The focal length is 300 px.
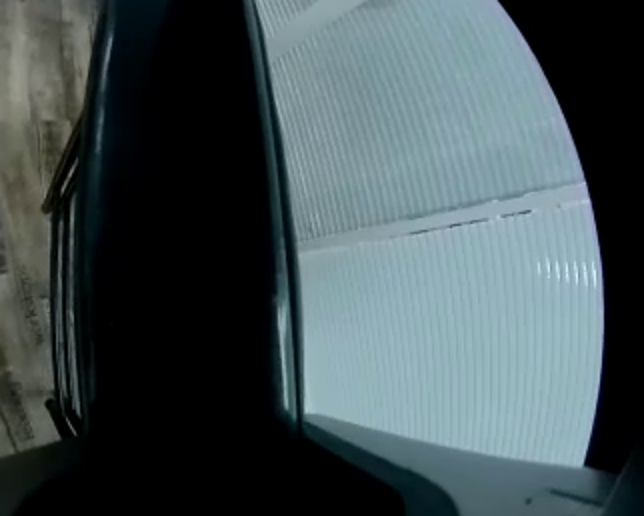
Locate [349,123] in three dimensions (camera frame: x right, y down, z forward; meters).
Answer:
(0.091, -0.392, 0.871)

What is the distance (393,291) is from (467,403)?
385 millimetres

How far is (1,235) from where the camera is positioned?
0.406 m

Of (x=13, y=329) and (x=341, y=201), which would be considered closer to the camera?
(x=13, y=329)

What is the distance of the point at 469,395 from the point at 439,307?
0.267 metres

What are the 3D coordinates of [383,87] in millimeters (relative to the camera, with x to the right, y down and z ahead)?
(186, -464, 802)

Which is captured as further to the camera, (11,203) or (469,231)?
(469,231)

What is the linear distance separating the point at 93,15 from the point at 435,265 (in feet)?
4.199

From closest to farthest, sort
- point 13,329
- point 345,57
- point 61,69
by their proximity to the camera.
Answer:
point 13,329, point 61,69, point 345,57

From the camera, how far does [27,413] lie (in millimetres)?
393

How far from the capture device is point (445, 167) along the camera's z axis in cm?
76.9

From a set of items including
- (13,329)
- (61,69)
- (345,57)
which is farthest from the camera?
(345,57)

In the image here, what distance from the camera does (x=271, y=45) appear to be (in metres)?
0.799

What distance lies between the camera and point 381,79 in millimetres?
800

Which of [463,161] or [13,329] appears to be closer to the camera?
[13,329]

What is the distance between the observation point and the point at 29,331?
43.4cm

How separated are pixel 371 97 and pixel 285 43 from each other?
0.298m

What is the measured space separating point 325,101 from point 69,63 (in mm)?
765

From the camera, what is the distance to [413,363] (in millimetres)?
890

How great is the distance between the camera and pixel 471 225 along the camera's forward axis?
0.761 meters

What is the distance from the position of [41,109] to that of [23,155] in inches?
5.69

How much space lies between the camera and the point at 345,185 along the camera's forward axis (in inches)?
35.97

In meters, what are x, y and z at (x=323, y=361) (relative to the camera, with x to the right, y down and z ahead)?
(0.014, 0.364, 1.056)
